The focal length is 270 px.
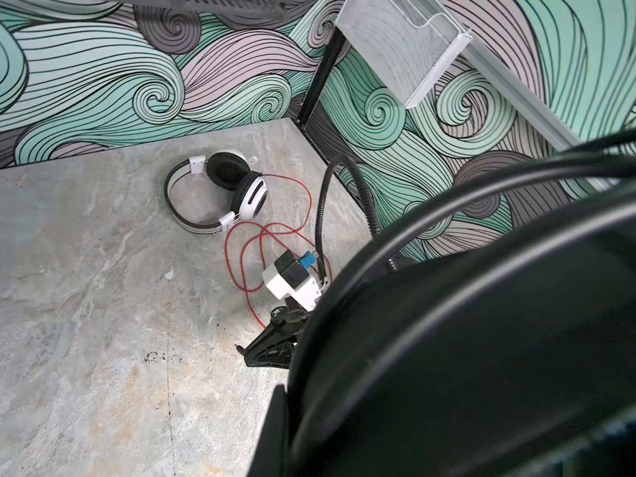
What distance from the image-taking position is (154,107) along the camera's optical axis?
0.576 meters

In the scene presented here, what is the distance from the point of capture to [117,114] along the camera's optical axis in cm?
53.3

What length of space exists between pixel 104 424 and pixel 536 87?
0.914 metres

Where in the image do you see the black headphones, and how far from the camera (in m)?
[249, 196], 0.552 m

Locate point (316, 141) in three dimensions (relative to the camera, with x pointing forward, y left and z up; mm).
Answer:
(956, 13, 317)

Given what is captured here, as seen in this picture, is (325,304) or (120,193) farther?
(120,193)

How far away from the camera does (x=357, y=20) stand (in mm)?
646

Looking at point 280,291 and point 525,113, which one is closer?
point 280,291

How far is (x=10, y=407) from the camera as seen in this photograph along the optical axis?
0.310 m

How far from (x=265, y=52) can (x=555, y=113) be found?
627 mm

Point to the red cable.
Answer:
[267,231]

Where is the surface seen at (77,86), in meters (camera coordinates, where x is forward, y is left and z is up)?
(0.452, 0.439, 0.260)

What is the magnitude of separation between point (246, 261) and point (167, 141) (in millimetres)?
348

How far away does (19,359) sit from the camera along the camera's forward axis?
0.335 meters

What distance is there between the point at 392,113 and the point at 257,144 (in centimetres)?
38.0

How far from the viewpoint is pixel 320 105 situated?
2.937 ft

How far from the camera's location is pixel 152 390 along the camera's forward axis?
39.1 cm

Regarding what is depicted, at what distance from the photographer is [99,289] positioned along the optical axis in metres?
0.420

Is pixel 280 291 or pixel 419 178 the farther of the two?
pixel 419 178
